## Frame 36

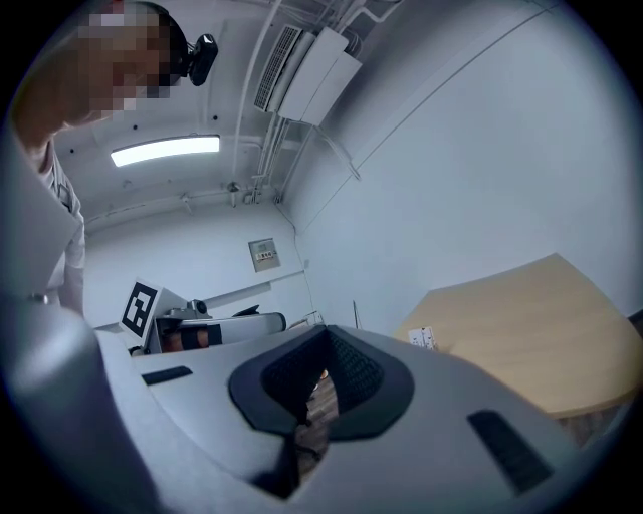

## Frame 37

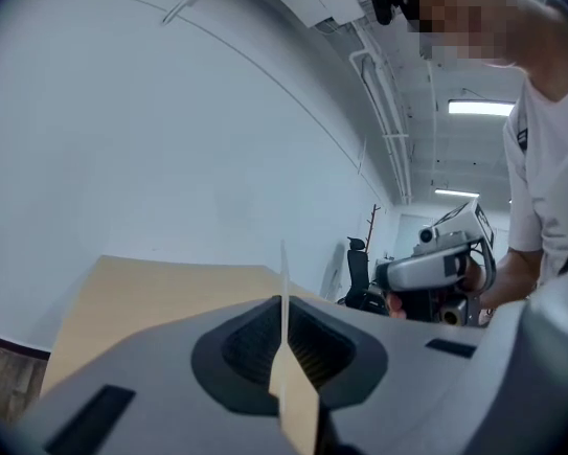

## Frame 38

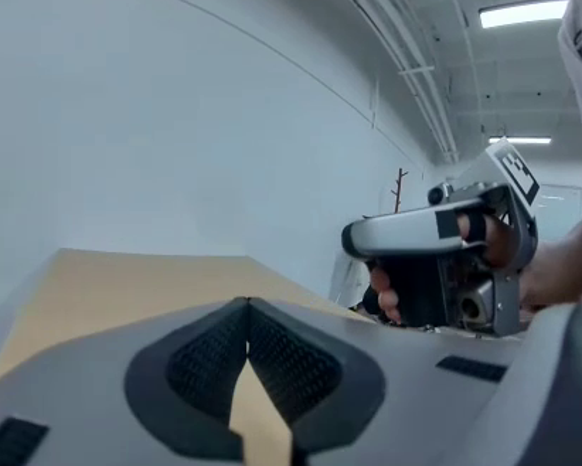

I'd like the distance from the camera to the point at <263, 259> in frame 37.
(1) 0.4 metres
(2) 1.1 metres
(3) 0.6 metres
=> 2
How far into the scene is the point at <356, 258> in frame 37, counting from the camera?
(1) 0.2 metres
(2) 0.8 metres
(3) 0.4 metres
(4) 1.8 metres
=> 4
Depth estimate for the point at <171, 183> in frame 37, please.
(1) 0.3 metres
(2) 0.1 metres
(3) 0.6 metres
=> 3
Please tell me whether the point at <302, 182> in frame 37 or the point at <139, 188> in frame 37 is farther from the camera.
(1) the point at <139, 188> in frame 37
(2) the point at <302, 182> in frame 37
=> 2
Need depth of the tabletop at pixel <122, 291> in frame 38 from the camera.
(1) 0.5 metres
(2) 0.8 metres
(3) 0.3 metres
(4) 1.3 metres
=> 1
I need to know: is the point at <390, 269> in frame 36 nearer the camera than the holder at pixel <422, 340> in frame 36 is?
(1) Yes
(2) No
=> 2
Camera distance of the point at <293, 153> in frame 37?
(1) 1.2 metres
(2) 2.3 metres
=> 1
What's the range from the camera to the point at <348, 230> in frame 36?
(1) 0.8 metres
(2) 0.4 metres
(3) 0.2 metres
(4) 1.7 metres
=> 4
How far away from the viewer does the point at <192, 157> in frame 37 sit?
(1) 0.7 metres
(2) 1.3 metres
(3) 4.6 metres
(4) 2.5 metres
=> 1
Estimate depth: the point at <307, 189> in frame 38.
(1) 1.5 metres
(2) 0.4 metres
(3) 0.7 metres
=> 1
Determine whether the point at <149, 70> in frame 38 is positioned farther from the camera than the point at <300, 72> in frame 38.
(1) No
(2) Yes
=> 1
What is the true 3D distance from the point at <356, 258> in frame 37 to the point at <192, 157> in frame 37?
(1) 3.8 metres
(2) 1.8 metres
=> 2
